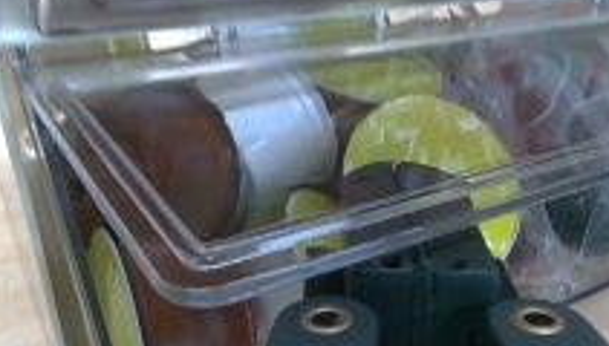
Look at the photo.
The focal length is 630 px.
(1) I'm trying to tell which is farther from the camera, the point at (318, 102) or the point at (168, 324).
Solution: point at (318, 102)
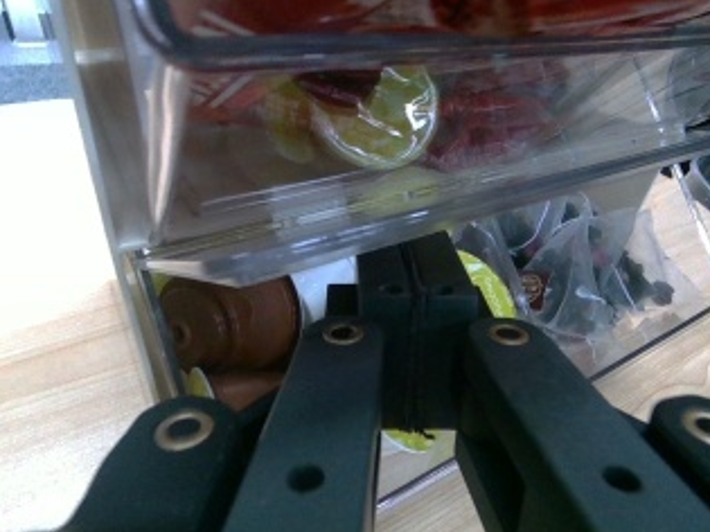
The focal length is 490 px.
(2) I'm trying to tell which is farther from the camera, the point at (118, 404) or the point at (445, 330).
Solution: point at (118, 404)
